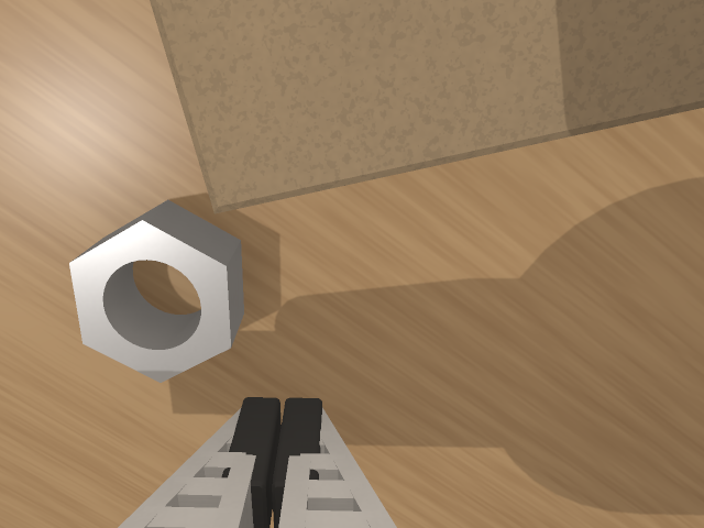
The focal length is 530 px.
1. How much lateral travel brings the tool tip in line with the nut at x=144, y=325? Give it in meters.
Around 0.026 m to the left.
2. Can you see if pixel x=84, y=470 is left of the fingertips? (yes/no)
yes
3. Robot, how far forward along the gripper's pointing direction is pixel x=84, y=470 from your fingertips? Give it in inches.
It's 0.5 in.
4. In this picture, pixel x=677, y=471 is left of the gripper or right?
right
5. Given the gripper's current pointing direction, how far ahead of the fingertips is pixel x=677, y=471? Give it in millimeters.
12 mm along the approach axis.
